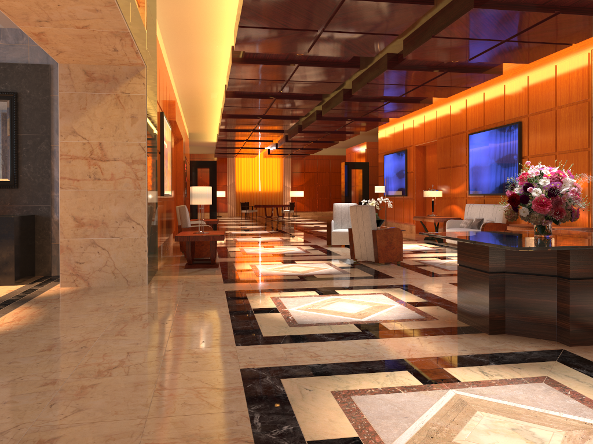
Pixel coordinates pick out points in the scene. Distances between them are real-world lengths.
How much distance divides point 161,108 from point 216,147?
13445 millimetres

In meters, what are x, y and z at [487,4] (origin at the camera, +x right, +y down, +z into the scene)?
(2.22, -2.29, 5.97)

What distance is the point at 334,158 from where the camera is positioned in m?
31.8

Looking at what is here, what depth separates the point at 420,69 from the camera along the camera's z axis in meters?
8.89

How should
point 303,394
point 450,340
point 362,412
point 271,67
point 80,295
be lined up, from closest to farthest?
point 362,412, point 303,394, point 450,340, point 80,295, point 271,67

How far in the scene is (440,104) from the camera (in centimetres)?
1365

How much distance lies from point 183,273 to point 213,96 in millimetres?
9129

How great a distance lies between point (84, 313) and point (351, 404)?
316cm

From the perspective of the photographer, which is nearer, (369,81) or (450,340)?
(450,340)

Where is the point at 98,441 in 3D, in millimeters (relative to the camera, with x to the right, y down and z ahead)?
(-883, 1072, 2285)

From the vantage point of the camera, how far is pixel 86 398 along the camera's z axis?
2788 mm

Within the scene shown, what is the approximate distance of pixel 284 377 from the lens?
3.10 meters

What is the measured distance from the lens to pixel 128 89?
638cm

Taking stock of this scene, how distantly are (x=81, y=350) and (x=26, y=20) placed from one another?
309 centimetres

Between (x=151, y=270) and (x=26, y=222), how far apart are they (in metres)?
1.79

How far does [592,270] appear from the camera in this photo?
374 cm

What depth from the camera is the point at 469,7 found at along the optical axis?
6.02 metres

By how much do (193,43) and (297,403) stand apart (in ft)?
29.0

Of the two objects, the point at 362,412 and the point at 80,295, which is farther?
the point at 80,295

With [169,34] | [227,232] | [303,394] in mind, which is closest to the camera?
[303,394]

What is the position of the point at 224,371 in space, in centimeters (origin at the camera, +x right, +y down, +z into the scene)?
(-45, 106, 321)

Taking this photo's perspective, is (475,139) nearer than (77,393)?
No

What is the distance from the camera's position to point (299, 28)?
661 cm
